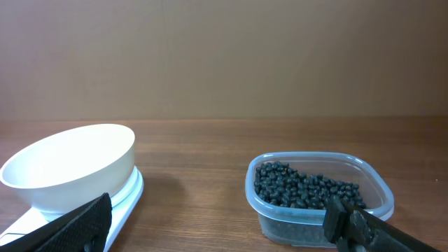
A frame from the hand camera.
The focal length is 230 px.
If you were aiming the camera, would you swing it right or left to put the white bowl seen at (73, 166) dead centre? left
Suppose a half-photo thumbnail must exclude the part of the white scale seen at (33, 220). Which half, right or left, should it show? right
